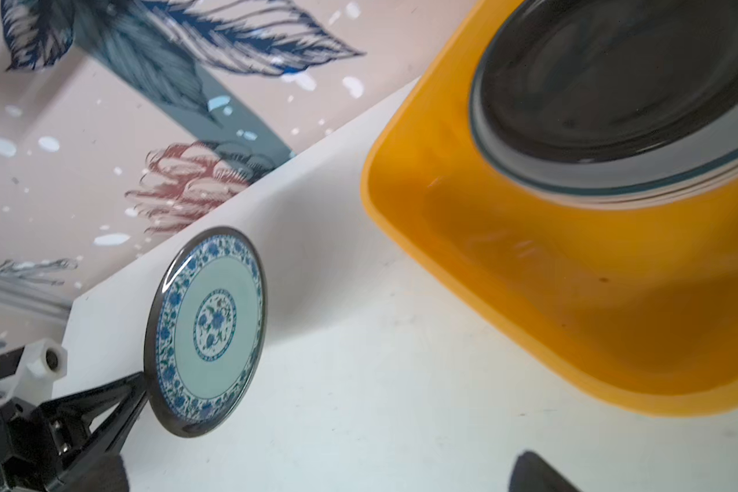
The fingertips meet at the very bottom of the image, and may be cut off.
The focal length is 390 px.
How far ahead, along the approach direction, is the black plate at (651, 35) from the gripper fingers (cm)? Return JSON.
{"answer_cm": 19.6}

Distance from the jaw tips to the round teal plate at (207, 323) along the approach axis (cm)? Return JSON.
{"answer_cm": 20.0}

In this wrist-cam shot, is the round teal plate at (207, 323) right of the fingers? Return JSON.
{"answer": false}

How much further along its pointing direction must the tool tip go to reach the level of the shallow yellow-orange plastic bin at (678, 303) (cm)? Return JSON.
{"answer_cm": 11.7}

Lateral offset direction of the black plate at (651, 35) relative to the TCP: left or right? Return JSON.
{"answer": "right"}

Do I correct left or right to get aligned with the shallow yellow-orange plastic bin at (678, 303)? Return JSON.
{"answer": "right"}

